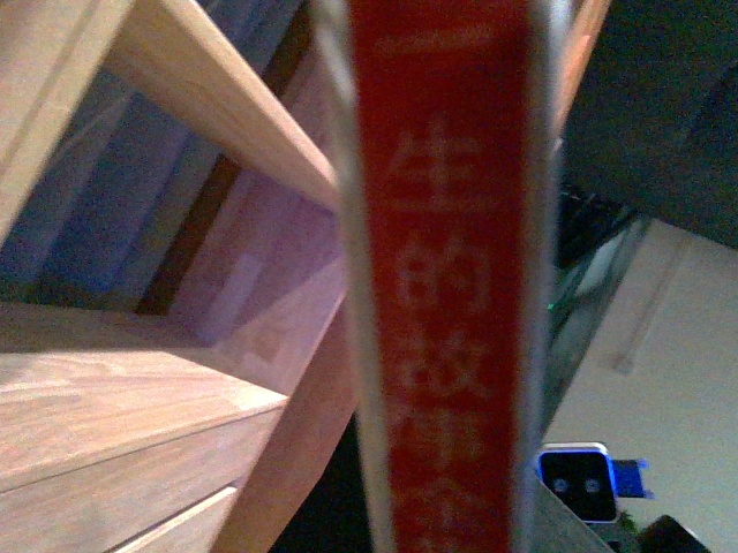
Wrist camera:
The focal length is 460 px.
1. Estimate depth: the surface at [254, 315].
77.2 centimetres.
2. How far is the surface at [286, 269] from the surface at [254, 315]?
9.5 centimetres.
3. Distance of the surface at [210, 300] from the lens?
79.7 centimetres.
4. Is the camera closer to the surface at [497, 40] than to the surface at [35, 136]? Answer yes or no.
Yes.
